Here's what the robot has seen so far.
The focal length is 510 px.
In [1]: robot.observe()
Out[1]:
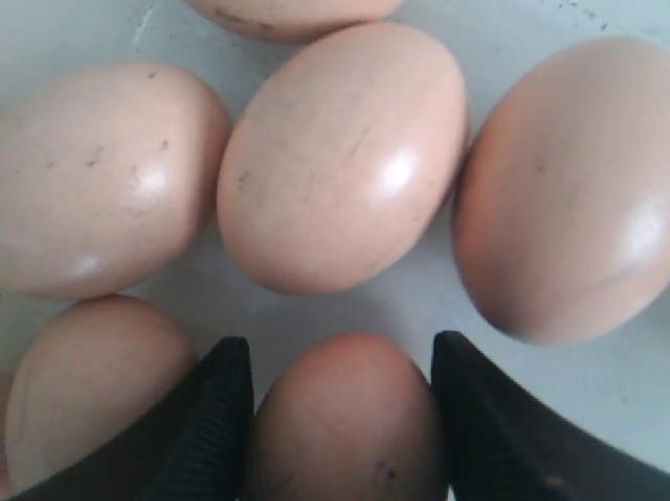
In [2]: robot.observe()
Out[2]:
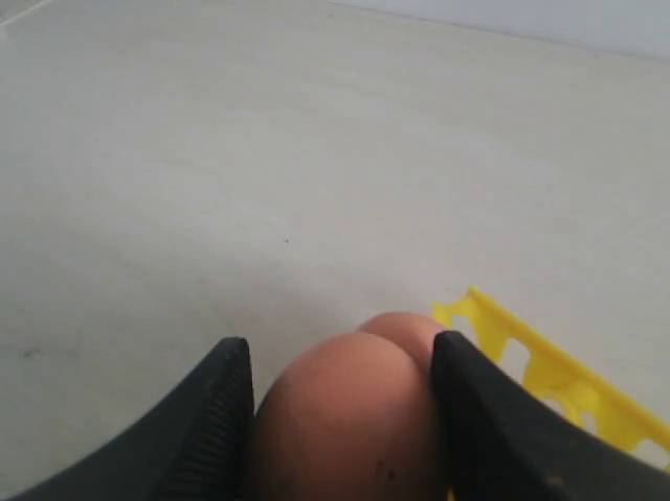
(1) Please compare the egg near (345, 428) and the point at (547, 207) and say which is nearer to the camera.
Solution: the egg near (345, 428)
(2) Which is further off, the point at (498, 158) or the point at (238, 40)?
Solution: the point at (238, 40)
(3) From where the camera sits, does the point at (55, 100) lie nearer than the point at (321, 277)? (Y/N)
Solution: N
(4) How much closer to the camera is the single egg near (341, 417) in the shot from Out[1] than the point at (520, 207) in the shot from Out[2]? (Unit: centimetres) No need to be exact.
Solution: 17 cm
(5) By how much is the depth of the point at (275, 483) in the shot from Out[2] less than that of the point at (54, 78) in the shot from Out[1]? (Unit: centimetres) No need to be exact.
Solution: 5 cm
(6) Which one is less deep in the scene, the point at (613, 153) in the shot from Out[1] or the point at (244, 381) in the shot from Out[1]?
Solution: the point at (613, 153) in the shot from Out[1]
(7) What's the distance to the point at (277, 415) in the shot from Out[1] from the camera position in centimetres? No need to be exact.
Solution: 10 cm
